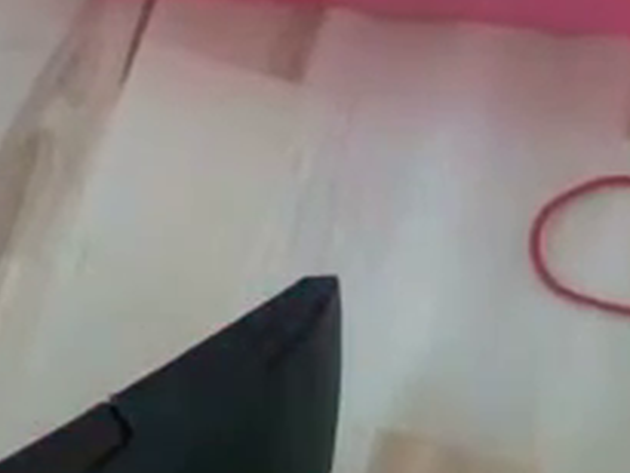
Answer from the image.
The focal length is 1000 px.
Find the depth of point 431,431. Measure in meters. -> 0.255 meters.
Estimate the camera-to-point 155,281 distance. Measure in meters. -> 0.260 meters.
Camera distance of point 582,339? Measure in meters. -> 0.259 meters.
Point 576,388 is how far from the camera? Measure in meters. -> 0.257 meters.
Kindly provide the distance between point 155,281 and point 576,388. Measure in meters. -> 0.111 meters.
